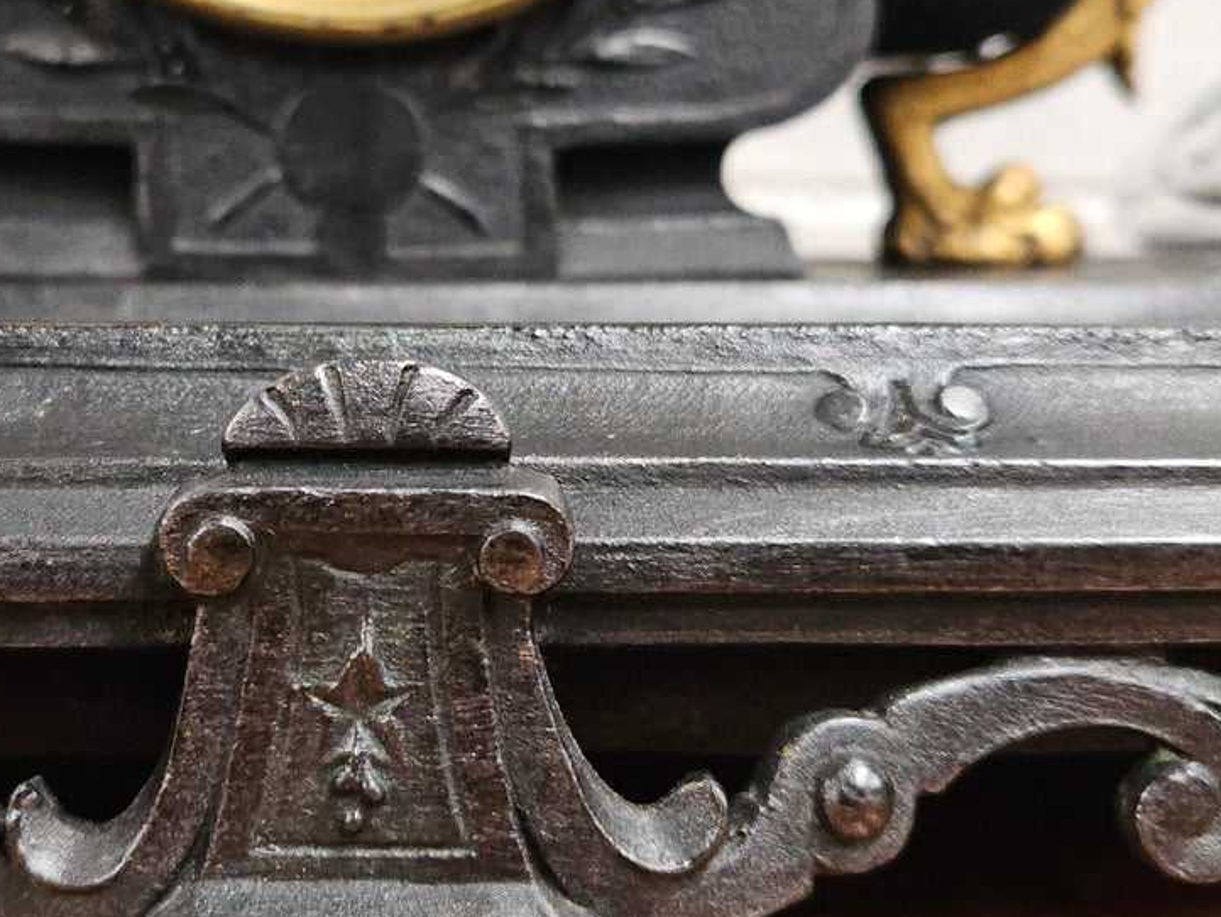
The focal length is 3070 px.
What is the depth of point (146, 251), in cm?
34.6
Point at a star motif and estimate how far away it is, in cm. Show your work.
Pixel: (359, 735)
Edge pixels: (350, 838), (364, 623)
Apparent size = sqrt((364 - 350)^2 + (838 - 623)^2) = 215 px
Physical size ≈ 2.1 cm
Depth = focal length * physical size / apparent size = 3070 * 2.1 / 215 = 30.0 cm
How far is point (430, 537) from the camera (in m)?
0.294
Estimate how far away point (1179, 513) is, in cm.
30.5
